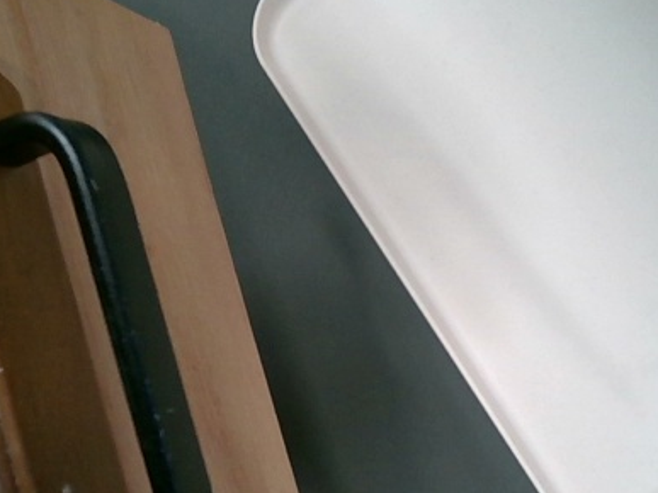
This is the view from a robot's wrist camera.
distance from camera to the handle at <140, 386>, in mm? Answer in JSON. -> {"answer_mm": 129}
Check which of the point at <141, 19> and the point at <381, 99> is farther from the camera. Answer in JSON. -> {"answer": "point at <381, 99>"}
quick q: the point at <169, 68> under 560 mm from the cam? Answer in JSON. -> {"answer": true}
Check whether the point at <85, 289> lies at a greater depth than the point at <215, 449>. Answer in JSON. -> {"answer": false}
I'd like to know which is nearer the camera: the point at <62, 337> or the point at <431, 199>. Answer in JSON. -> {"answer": "point at <62, 337>"}
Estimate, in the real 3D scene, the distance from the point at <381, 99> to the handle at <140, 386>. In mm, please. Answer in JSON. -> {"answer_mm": 291}
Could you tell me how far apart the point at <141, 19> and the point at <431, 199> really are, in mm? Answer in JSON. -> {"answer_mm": 198}
